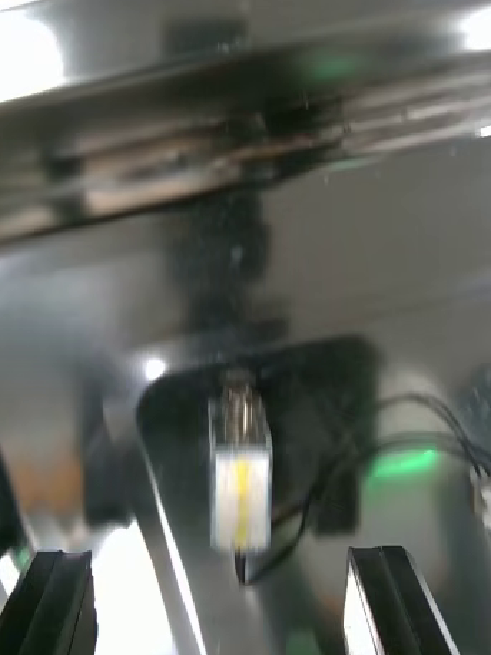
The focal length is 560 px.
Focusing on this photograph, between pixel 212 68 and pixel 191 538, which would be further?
pixel 191 538

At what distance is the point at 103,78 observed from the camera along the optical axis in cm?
6.4

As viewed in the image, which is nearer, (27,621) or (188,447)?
(27,621)

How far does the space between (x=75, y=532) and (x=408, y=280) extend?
83mm

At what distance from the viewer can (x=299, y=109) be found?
86 millimetres

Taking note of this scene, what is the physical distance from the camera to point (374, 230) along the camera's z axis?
0.10m

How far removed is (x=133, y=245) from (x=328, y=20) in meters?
0.05

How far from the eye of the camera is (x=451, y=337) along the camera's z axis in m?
0.11

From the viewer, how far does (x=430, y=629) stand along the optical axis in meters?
0.08

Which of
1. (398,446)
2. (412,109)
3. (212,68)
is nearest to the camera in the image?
(212,68)

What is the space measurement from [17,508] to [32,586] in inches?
1.03

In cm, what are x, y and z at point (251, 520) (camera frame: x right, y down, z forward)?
(0.1, 3.5, 10.4)

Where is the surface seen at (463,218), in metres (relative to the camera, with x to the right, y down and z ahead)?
(0.039, -0.020, 0.102)

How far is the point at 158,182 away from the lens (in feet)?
0.31

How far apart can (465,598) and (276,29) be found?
12.2 centimetres

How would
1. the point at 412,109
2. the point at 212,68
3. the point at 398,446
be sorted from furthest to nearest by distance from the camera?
the point at 398,446, the point at 412,109, the point at 212,68

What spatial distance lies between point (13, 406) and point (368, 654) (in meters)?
0.07

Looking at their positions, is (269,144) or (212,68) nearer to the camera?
(212,68)

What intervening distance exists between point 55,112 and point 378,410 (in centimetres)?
7.9

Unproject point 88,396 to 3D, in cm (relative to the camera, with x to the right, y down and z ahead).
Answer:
(-3.0, 1.3, 10.7)

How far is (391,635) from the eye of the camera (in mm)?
82

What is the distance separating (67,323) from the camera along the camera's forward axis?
103 millimetres

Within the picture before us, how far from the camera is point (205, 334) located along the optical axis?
105 mm
